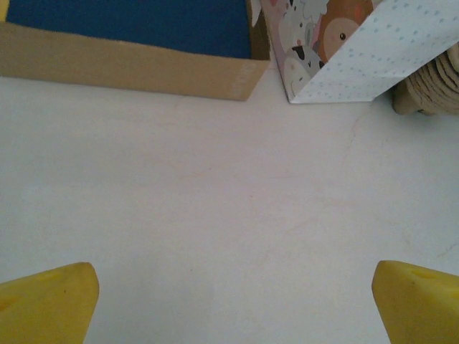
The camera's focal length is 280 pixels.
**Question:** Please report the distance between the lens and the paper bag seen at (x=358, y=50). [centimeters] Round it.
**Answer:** Roughly 22 centimetres from the viewpoint.

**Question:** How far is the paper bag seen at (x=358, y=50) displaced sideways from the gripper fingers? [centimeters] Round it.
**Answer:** That's 10 centimetres right.

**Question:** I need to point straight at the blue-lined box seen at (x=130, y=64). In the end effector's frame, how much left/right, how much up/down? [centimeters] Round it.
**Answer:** Go 8 centimetres left and 5 centimetres up.

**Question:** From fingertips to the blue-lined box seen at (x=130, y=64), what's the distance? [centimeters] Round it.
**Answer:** About 18 centimetres.

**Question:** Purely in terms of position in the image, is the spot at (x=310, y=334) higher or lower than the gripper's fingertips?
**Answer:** The spot at (x=310, y=334) is lower in the image.

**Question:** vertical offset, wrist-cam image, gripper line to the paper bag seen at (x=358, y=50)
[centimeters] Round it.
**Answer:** About 6 centimetres up.

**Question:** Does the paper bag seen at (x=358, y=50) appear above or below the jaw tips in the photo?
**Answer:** In the photo, the paper bag seen at (x=358, y=50) is above the jaw tips.

